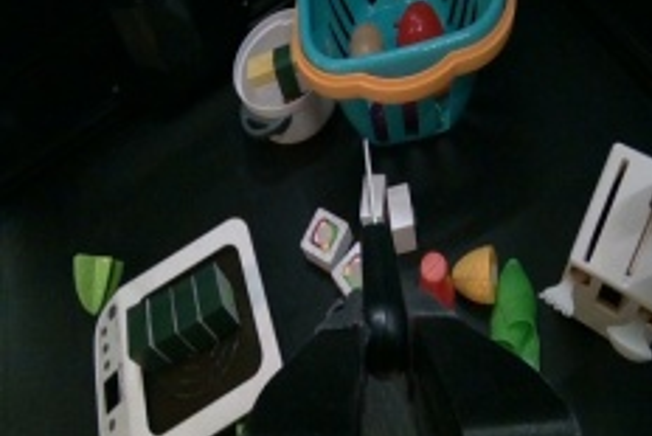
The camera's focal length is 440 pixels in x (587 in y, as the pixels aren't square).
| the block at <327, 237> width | 40 mm. |
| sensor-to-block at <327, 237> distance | 419 mm. |
